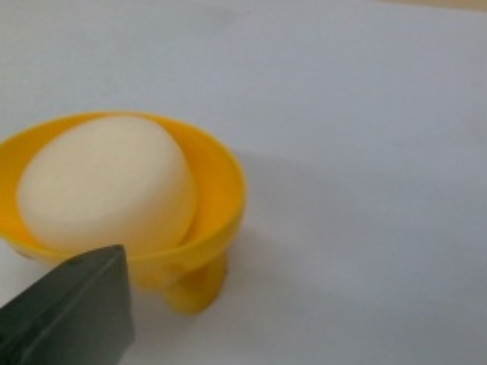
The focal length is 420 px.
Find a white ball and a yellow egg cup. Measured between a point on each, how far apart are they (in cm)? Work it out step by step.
White ball: at (107, 191), depth: about 15.6 cm
Yellow egg cup: at (181, 270), depth: about 15.3 cm
Difference in the image plane: about 4.0 cm
Depth difference = 15.6 - 15.3 = 0.3 cm
Total distance = sqrt(difference in the image plane^2 + depth difference^2) = sqrt(4.0^2 + 0.3^2) = 4.0 cm
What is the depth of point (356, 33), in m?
0.298
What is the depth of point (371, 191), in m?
0.215
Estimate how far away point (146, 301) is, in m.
0.196
